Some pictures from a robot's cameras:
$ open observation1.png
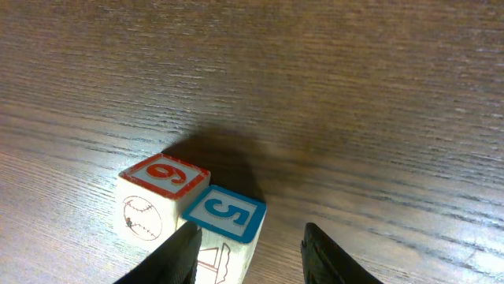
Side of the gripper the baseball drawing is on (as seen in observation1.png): left
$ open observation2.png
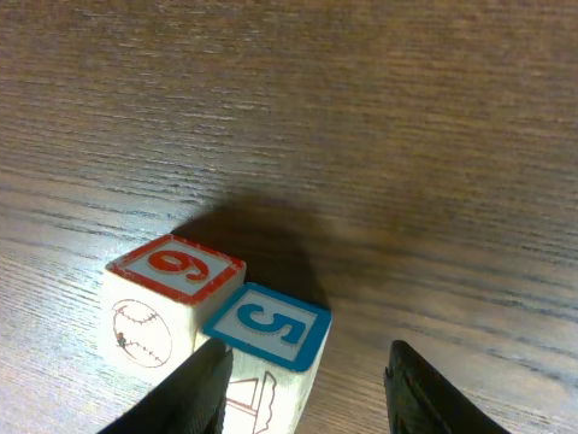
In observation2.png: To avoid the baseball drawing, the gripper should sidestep right.
